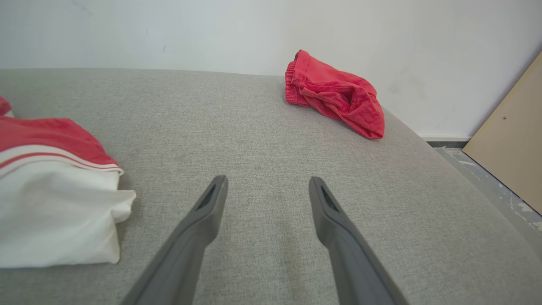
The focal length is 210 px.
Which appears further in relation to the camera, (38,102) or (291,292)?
(38,102)

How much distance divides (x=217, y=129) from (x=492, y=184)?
43.59 inches

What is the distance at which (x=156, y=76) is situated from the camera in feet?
1.097

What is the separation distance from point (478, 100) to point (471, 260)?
0.990 metres

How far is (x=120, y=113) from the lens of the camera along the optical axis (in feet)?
0.754

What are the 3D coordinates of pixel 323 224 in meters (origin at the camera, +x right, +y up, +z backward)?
(0.022, -0.023, -0.086)

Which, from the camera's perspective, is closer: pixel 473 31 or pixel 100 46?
pixel 100 46

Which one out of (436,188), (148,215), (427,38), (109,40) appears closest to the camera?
(148,215)

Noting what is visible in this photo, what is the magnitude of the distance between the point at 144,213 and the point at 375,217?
191 mm

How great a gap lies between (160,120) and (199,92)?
0.297ft

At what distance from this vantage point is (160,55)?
0.528 m

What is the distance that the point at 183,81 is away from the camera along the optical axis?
1.067ft

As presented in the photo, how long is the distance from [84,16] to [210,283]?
0.655m

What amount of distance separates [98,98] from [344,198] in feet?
1.023

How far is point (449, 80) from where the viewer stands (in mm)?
721

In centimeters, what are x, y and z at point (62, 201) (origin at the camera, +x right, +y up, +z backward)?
(-12.3, -2.0, -11.8)

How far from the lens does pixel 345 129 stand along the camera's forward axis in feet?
0.914

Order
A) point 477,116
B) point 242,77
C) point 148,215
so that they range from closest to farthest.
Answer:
point 148,215 → point 242,77 → point 477,116

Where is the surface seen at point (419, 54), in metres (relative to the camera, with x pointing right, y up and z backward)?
(0.480, 0.364, -0.645)

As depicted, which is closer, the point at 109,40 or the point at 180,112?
the point at 180,112

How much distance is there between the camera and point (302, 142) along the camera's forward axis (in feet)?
0.790

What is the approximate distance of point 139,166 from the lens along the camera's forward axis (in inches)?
7.10

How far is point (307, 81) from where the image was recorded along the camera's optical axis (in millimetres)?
272
